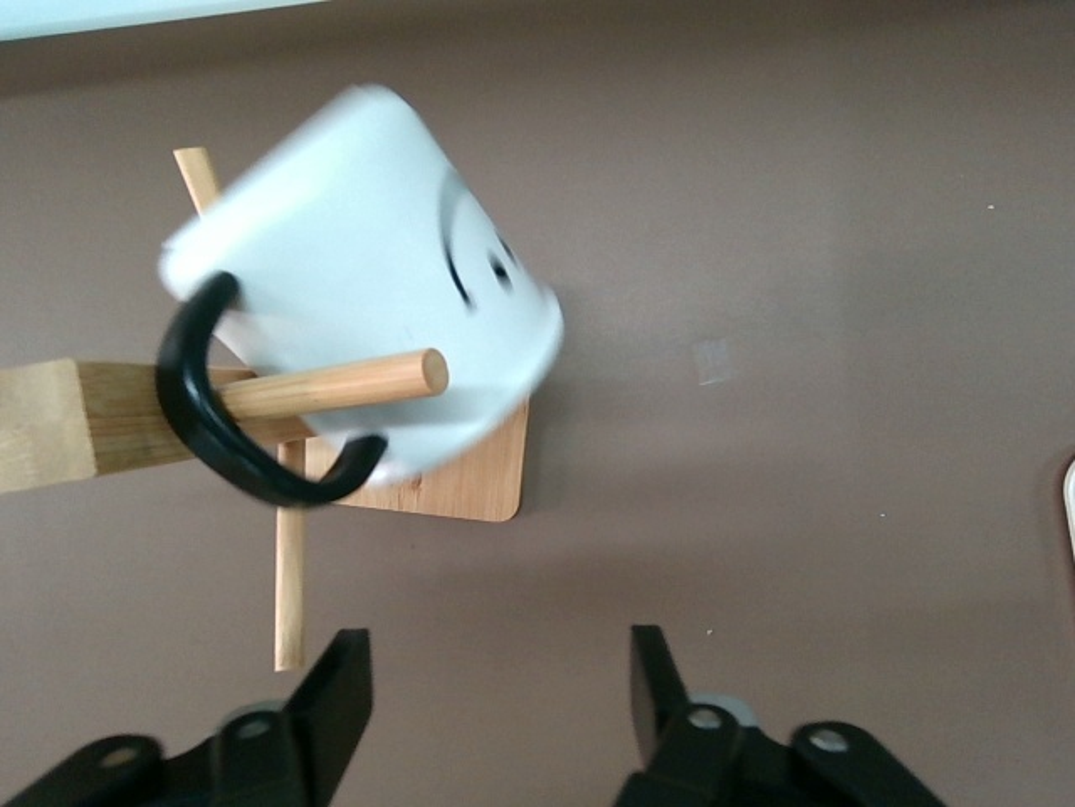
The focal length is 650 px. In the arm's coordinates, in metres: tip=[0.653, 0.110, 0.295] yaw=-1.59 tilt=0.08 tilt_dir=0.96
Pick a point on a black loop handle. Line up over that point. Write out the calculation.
Black loop handle: pixel (195, 412)
Where the gripper would land: (557, 478)
Offset right in the picture: about -0.065 m
Offset up in the picture: about 0.064 m
Picture right, in the arm's axes = (cos(yaw), sin(yaw)) = (cos(-1.59), sin(-1.59)) = (-0.019, -1.000)
Picture up, in the arm's axes = (-sin(yaw), cos(yaw)) = (1.000, -0.019)
Move = offset right * picture right + offset up * picture up = -0.065 * (-0.019, -1.000) + 0.064 * (1.000, -0.019) = (0.065, 0.064) m
Target = tip + move = (0.653, 0.110) + (0.065, 0.064) = (0.718, 0.174) m
Length of the move = sqrt(0.065^2 + 0.064^2) = 0.091 m
Already lined up (within 0.02 m)? 0.091 >= 0.02, so no
